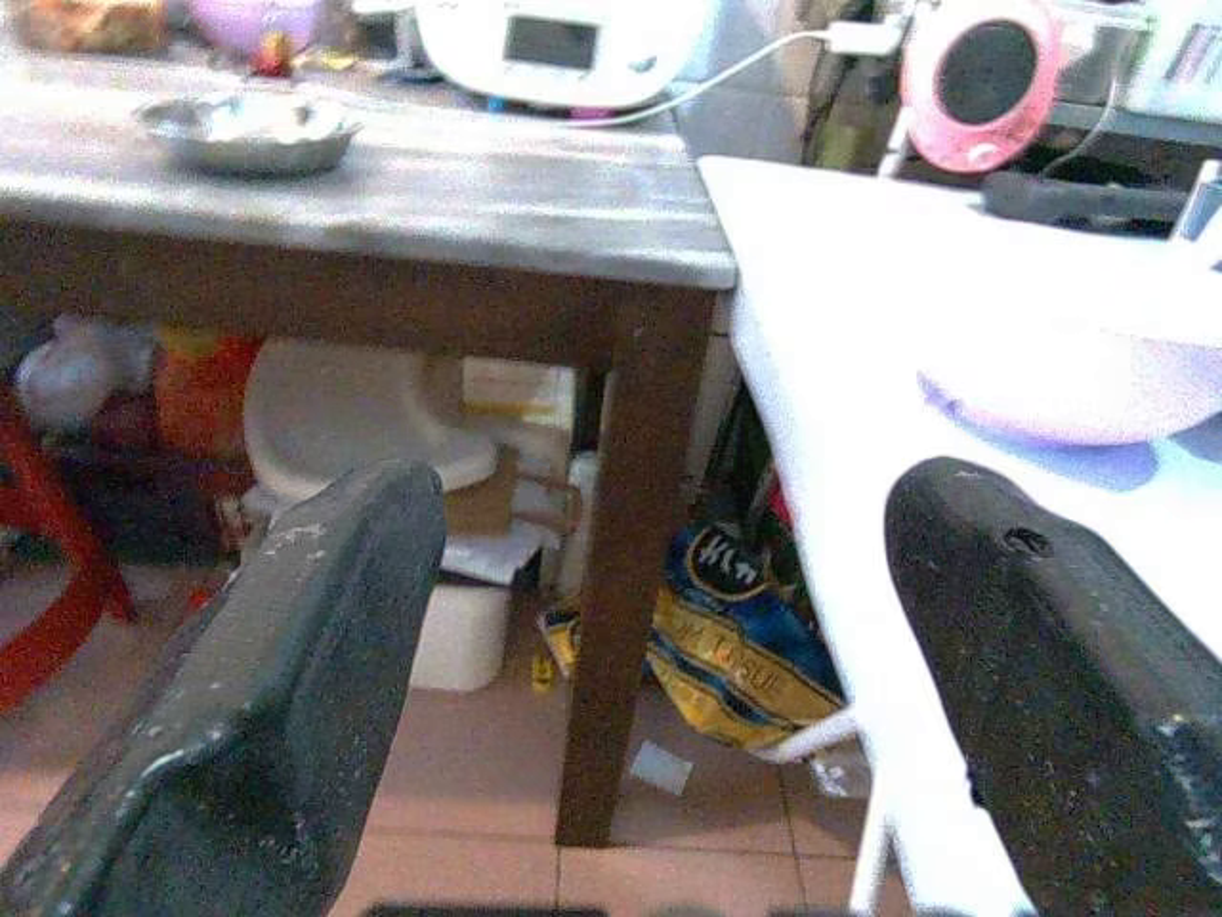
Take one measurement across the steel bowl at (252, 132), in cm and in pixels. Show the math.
Real size ≈ 12.8 cm
Edges: (143, 126), (352, 139)
Apparent size = sqrt((352 - 143)^2 + (139 - 126)^2) = 209 px
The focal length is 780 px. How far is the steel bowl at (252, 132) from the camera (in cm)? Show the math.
Depth = focal length * real size / apparent size = 780 * 12.8 / 209 = 47.8 cm
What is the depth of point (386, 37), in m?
0.89
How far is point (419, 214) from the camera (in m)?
0.47
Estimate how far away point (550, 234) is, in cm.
46.6
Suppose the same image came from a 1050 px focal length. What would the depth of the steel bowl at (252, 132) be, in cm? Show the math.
Depth = focal length * real size / apparent size = 1050 * 12.8 / 209 = 64.3 cm
